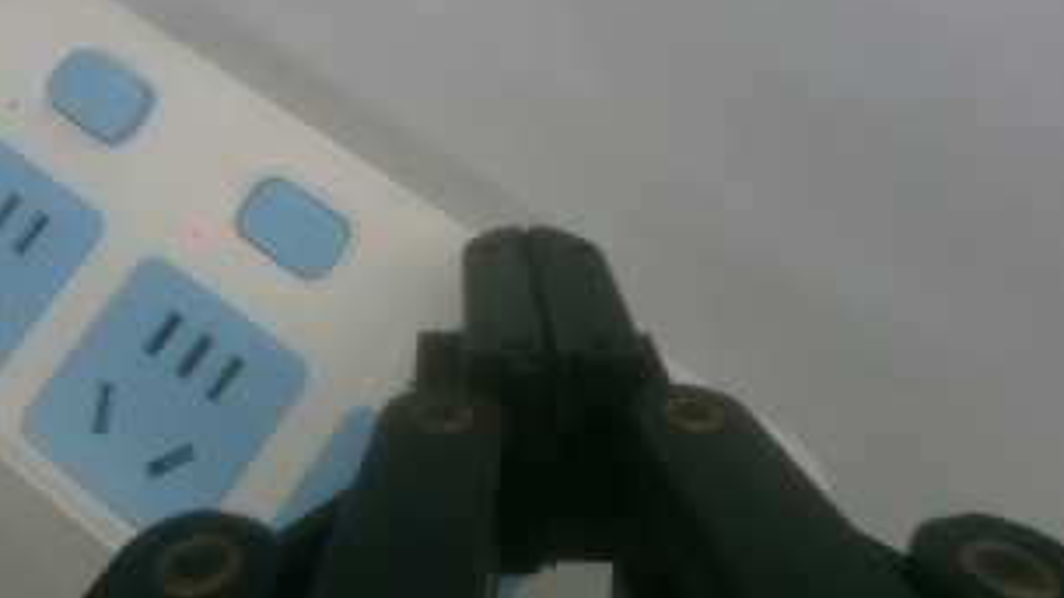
1. how far the power strip located at <145, 281> from the blue button located at <99, 96>
[centimeters]
roughly 3.4 cm
2. For a two-finger grasp, how wide is the blue button located at <99, 96>, in centimeters?
Around 1.2 cm, I'd say.
3. Depth to the blue button located at <99, 96>, please. [centimeters]
Maybe 12.9 cm.
